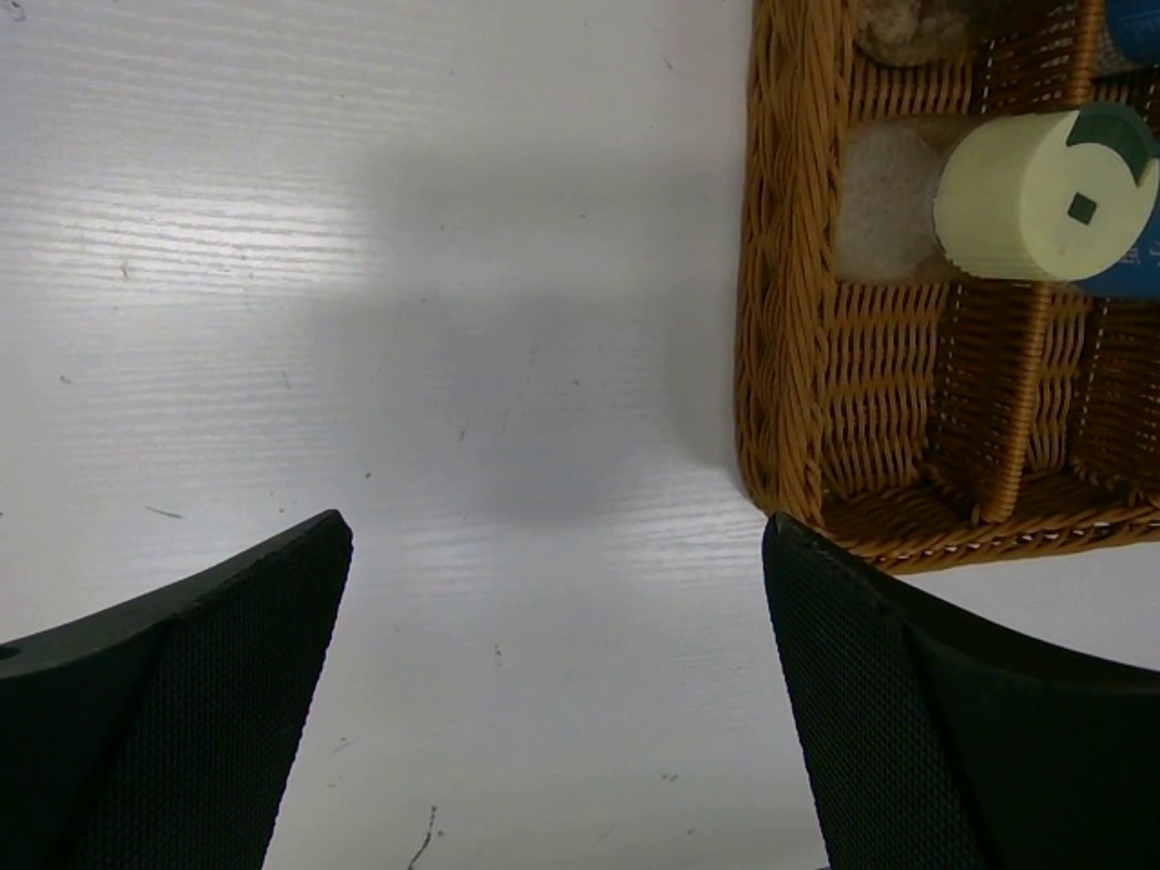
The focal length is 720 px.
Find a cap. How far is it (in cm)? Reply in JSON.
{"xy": [1044, 198], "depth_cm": 19.0}
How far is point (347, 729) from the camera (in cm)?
31.1
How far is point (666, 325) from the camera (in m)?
0.30
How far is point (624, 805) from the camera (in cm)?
36.0
